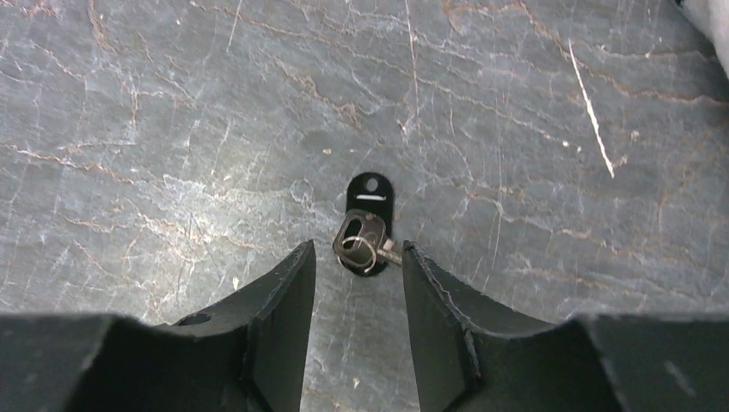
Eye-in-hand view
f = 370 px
depth from camera for the metal key located at (363, 246)
No need to be exact. Approx. 17 cm
aim check on the metal key located at (363, 246), tolerance 3 cm Yes
